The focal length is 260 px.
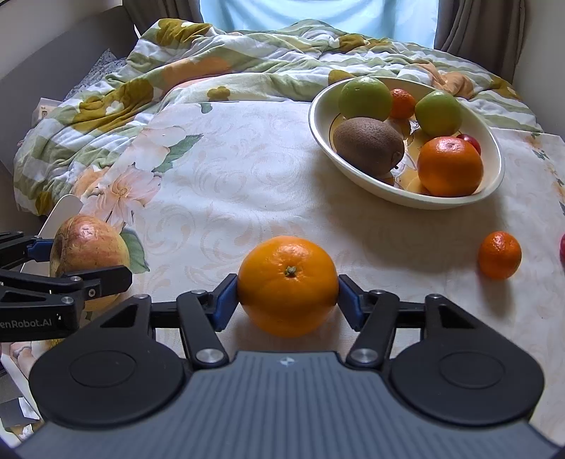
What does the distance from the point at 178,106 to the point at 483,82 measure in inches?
38.12

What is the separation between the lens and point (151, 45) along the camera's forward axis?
0.783 metres

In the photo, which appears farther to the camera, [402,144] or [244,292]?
[402,144]

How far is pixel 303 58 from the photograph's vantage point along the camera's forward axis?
706mm

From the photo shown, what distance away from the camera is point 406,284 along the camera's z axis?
161 mm

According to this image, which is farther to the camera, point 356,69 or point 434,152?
point 356,69

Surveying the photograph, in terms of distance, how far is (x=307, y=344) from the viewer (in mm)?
146

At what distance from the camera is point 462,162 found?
160mm

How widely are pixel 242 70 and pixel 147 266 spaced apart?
0.749 m

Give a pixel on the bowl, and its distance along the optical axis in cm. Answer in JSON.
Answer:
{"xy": [356, 176], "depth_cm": 17.8}

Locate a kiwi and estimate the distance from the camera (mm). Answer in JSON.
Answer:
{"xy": [369, 145], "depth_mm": 183}

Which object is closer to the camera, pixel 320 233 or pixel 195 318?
pixel 195 318

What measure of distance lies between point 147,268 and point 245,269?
111mm

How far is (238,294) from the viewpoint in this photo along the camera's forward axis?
0.124 metres

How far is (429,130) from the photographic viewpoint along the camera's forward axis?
0.735 feet

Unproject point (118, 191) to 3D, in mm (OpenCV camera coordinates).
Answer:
(-179, -27, 239)

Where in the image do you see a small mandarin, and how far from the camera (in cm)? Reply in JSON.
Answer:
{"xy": [500, 255], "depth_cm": 13.7}

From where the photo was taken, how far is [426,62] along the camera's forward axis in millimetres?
693

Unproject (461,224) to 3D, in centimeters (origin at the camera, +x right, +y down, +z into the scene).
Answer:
(14.3, 0.6, 18.2)

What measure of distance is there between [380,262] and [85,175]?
73.7 cm
